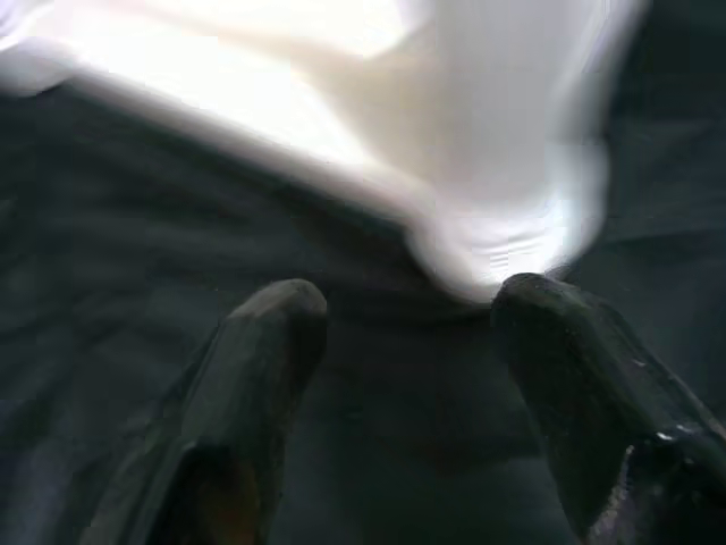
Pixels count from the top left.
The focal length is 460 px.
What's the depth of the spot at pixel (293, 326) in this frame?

Looks like 7.9 cm.

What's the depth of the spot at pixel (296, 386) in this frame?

Looks like 7.8 cm.

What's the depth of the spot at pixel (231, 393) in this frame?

Looks like 6.1 cm.

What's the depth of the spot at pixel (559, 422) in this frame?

Looks like 7.3 cm.

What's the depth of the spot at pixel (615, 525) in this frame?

Looks like 6.2 cm.

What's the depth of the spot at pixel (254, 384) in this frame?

Looks like 6.3 cm.

